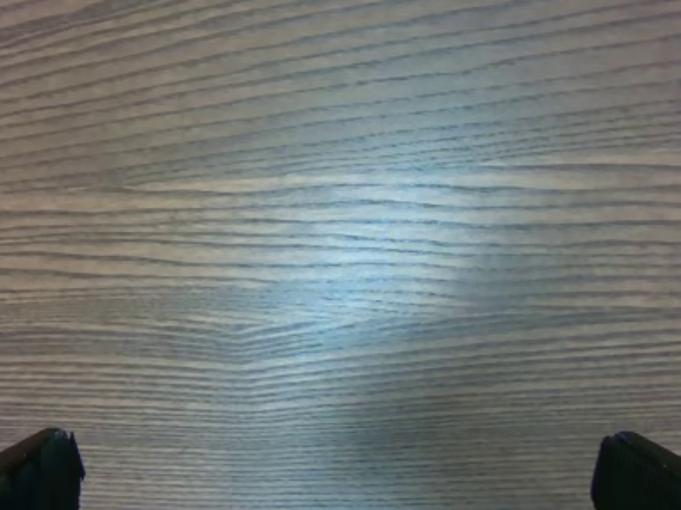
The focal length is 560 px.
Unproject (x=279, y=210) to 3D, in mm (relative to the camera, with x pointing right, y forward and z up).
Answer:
(-31, 275, 22)

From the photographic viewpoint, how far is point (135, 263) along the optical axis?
0.924 ft

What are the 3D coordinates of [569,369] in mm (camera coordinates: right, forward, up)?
(105, 255, -53)

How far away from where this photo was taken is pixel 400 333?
264 mm

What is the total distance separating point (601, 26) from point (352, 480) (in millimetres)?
247

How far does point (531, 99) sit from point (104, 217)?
0.22m

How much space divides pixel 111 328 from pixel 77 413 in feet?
0.15

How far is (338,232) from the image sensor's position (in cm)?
27.1

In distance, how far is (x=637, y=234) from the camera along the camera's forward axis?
25.6 centimetres

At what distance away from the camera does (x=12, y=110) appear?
0.30m

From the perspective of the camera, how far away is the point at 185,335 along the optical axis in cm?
27.6

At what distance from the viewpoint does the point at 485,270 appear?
0.26 meters

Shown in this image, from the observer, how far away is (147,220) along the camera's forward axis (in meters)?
0.28

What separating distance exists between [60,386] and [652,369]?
287 millimetres

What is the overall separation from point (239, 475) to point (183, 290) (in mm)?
94

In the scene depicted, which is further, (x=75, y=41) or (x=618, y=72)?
(x=75, y=41)

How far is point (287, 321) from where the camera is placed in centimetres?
27.1

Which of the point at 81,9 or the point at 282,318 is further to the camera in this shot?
the point at 81,9

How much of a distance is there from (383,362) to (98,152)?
0.598 feet

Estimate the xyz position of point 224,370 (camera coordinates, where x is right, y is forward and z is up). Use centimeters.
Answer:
(-5.7, 27.2, -5.7)
